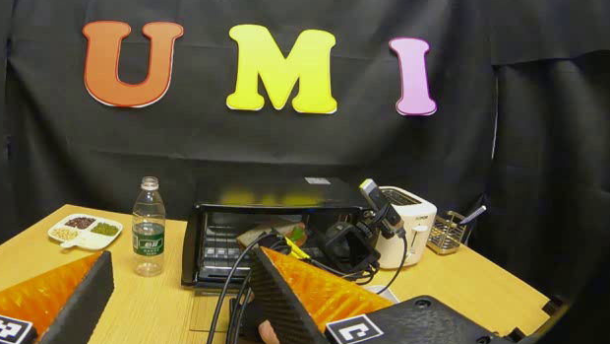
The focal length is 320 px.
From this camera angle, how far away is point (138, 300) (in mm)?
420

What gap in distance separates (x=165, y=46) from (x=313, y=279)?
2.799 ft

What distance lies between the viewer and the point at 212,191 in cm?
50.4

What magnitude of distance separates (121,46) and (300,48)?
52.8 centimetres

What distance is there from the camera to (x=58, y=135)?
0.681 metres

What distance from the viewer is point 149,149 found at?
0.783 m

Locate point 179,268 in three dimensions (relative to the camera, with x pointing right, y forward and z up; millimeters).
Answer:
(-219, 543, -217)

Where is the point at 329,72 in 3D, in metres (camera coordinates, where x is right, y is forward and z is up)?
(0.085, 0.900, 0.325)

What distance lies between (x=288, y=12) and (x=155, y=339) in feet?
3.179

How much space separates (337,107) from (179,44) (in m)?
0.506

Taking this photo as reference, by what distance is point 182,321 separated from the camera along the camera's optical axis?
0.402m

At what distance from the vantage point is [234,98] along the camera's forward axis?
2.726ft

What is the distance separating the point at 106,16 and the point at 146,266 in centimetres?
78.8

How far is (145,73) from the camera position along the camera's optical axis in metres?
0.742

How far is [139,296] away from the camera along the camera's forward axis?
16.97 inches

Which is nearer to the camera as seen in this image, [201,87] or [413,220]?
[413,220]

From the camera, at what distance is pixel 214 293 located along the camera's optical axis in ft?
1.624

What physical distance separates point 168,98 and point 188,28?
243mm

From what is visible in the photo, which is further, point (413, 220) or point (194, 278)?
point (413, 220)

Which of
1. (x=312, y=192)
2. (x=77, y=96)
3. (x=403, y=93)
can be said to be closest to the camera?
(x=312, y=192)

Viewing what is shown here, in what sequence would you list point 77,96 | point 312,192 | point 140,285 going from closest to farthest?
point 140,285, point 312,192, point 77,96

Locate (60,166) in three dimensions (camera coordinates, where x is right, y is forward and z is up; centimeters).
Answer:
(-69.8, 71.5, -0.7)

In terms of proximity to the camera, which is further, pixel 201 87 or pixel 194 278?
pixel 201 87
